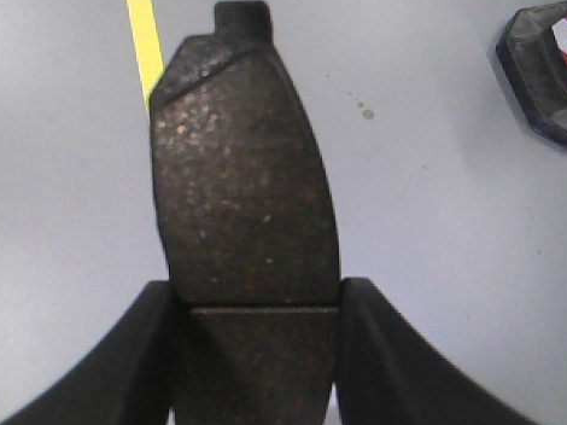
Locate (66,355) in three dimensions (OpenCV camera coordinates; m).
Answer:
(-0.368, 0.242, 1.026)

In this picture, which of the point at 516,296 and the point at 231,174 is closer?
the point at 231,174

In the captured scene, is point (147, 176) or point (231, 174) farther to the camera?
point (147, 176)

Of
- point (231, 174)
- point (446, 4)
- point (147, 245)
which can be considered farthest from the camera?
point (446, 4)

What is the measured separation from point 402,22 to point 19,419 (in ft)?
4.68

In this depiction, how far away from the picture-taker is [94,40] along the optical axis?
1241 millimetres

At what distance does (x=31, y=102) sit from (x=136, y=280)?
0.43 m

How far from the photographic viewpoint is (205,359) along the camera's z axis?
0.12 m

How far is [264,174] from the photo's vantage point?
11.1 centimetres

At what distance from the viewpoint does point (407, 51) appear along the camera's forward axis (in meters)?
1.36

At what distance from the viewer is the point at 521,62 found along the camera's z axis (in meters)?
1.33

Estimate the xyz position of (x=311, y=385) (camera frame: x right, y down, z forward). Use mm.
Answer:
(6, 35, 126)

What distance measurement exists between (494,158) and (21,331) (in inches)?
39.18

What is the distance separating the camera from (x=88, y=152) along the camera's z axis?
45.53 inches

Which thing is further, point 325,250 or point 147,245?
point 147,245

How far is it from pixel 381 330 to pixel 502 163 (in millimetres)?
1292

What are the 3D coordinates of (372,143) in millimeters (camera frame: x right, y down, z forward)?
(188, -148, 1268)

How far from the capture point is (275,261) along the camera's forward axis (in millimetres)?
117

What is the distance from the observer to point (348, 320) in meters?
0.11

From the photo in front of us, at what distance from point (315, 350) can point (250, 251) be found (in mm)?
25

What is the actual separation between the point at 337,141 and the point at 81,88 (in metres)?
0.54

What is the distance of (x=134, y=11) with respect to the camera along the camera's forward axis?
128.0 centimetres

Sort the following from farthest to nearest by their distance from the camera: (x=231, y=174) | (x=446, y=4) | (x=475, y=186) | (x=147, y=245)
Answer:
(x=446, y=4) → (x=475, y=186) → (x=147, y=245) → (x=231, y=174)
